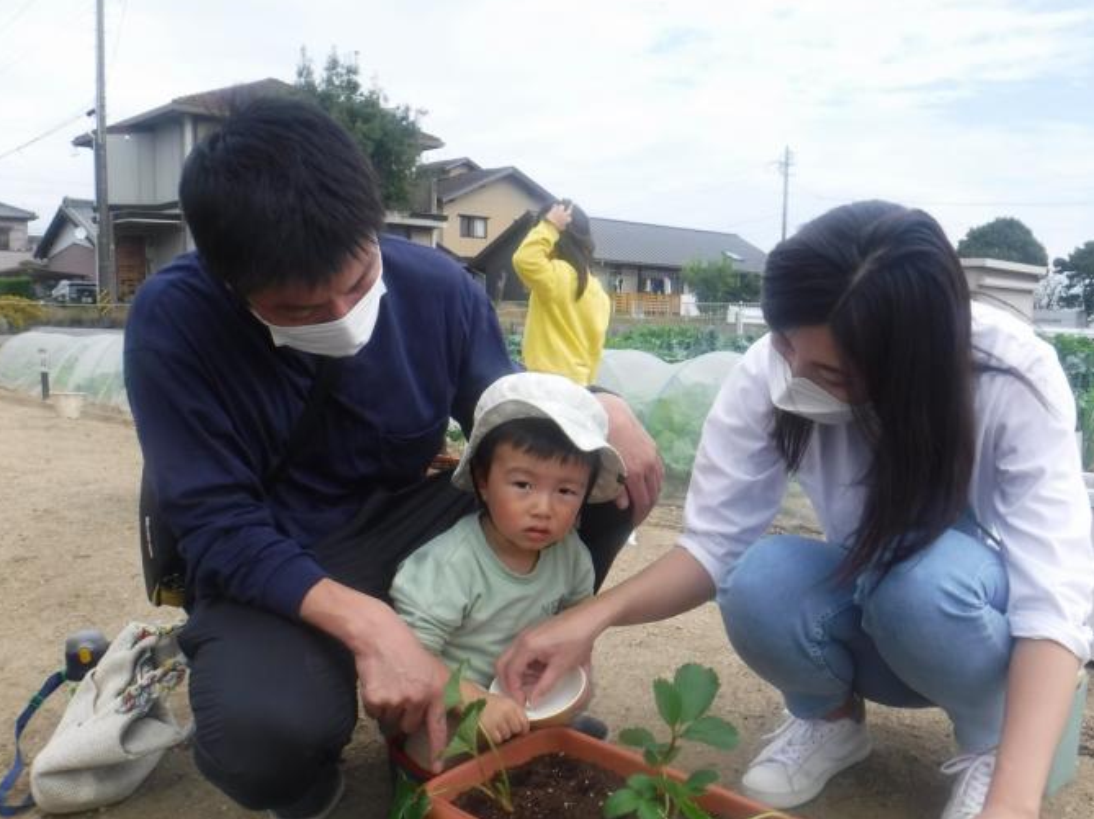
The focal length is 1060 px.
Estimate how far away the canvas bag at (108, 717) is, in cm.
185.4
